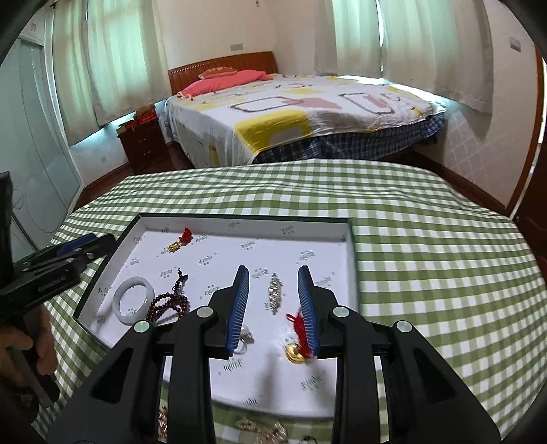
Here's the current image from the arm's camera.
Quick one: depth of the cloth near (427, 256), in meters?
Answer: Approximately 0.220 metres
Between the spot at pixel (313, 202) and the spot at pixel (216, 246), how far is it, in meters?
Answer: Approximately 0.155 metres
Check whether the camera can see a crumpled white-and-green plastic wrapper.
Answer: No
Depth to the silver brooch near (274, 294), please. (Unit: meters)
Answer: Approximately 0.216 metres
